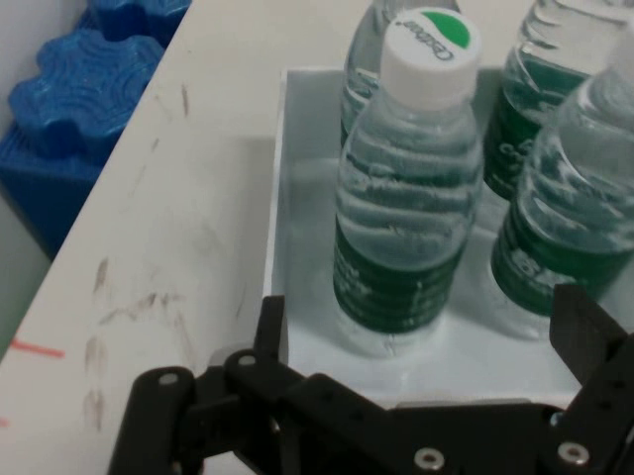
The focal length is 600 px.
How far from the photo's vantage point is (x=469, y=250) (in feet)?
1.202

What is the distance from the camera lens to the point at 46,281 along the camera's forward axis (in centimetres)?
36.5

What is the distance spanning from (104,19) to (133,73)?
11.2 centimetres

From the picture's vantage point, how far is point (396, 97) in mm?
201

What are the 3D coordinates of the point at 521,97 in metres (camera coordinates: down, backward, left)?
(-0.068, -0.293, -0.099)

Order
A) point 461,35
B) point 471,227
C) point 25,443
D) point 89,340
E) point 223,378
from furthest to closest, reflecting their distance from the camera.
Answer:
point 89,340
point 25,443
point 471,227
point 461,35
point 223,378

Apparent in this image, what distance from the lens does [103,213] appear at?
1.300 feet

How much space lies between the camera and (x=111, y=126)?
48.6cm

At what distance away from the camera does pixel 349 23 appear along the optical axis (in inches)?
20.08

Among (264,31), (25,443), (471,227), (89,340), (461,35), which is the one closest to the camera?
(461,35)

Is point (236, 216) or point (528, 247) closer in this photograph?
point (528, 247)

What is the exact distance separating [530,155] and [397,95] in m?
0.089

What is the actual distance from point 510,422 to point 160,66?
0.442m

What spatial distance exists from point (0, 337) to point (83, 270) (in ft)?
0.908

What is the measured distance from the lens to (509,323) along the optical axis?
0.324m

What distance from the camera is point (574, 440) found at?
0.099 metres

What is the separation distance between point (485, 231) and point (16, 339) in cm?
28.2

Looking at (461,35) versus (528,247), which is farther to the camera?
(528,247)

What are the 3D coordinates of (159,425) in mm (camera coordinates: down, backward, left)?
(35, -112, 29)

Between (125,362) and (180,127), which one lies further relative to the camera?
(180,127)

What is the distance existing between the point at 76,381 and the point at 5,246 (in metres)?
0.304

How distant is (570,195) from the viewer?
0.796ft

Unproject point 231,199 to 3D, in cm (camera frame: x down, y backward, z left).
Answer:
(-2.5, -40.1, 5.8)
